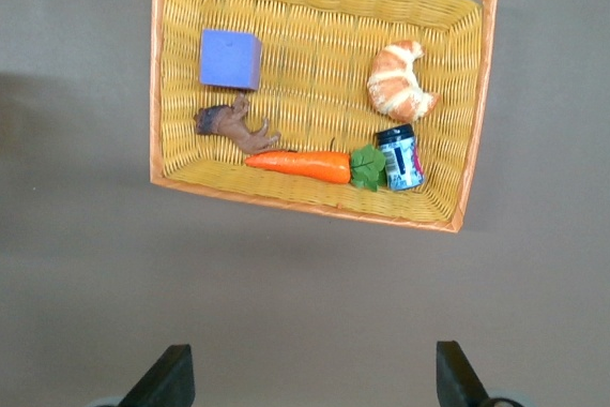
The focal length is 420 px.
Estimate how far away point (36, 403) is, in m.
0.64
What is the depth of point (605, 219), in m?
0.58
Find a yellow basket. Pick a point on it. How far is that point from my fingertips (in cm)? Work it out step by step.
Where the fingertips would meet: pixel (316, 348), depth: about 16.4 cm
Yellow basket: pixel (323, 18), depth: about 53.7 cm
Ahead = object depth - fingertip depth = 53.7 - 16.4 = 37.3 cm
Right of the fingertips: about -1.5 cm
Down from the fingertips: about -29.2 cm
Straight-line distance = sqrt(ahead^2 + right^2 + down^2) = sqrt(37.3^2 + (-1.5)^2 + (-29.2)^2) = 47.4 cm
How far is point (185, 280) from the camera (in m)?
0.60
